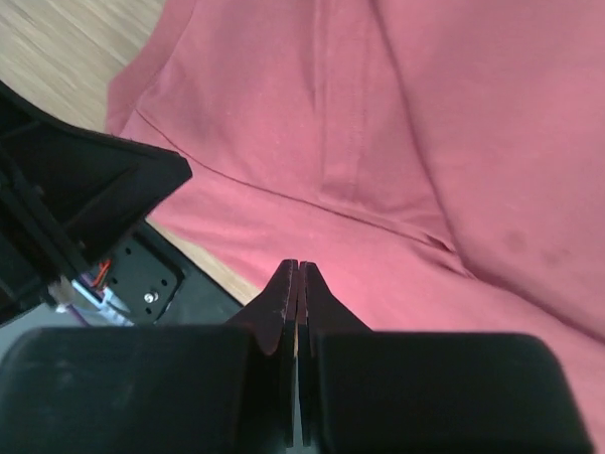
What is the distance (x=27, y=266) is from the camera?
5.45 inches

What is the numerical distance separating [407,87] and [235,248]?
0.16 meters

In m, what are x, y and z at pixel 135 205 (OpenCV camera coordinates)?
(-0.082, -0.010, 0.194)

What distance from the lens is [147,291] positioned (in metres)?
0.34

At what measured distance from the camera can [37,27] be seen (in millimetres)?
283

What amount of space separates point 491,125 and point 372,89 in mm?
64

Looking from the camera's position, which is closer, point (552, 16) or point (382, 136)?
point (552, 16)

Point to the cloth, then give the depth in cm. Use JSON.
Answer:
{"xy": [436, 132], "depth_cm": 20.8}

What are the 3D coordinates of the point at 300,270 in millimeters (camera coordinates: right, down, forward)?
(-1, 14, 128)

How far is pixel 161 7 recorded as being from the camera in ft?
0.79

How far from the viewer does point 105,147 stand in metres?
0.17

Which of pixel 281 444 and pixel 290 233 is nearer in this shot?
pixel 281 444

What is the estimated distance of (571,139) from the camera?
0.609ft

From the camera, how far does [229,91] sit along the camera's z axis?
0.24 metres

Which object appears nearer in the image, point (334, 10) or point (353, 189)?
point (334, 10)

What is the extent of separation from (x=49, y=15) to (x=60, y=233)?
21.2 centimetres

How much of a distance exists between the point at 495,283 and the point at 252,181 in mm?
163

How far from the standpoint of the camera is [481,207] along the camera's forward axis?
0.700 feet
